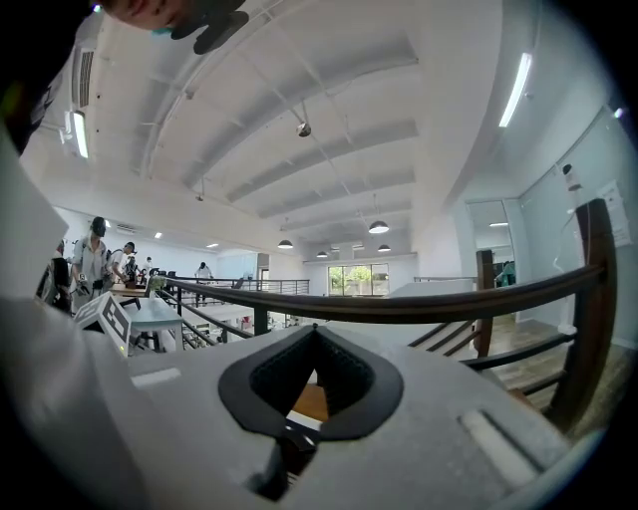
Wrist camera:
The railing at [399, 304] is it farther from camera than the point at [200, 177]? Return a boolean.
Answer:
false
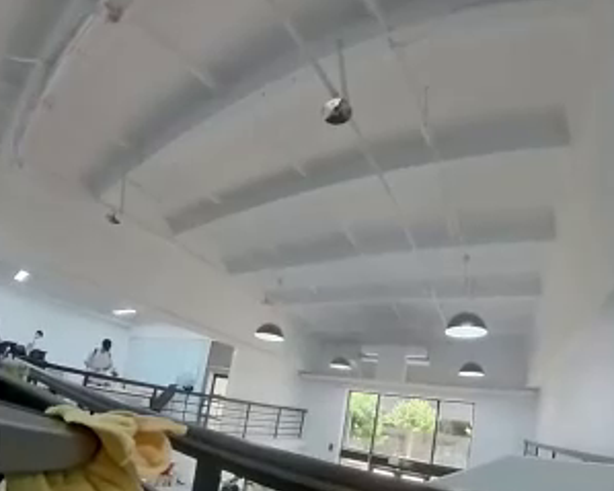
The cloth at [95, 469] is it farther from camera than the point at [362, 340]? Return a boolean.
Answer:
false
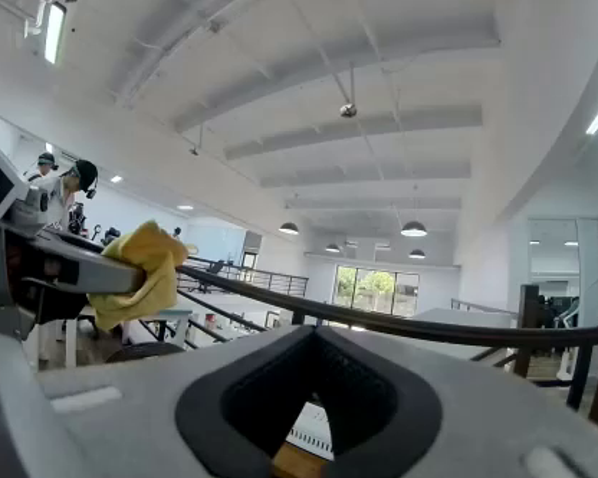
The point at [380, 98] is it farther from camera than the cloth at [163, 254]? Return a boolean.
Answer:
true
